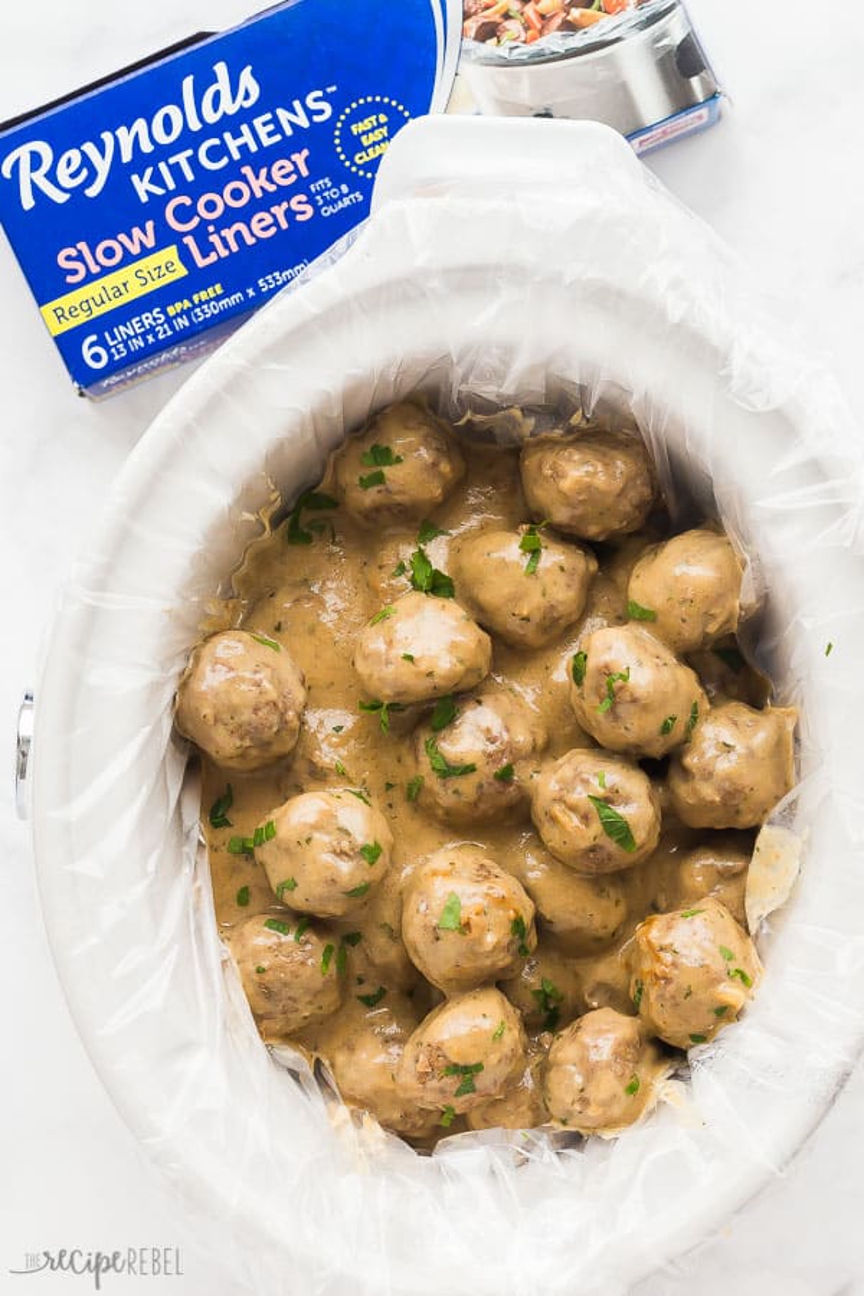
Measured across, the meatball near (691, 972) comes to 4 centimeters.
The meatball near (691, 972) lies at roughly 56 centimeters from the camera.
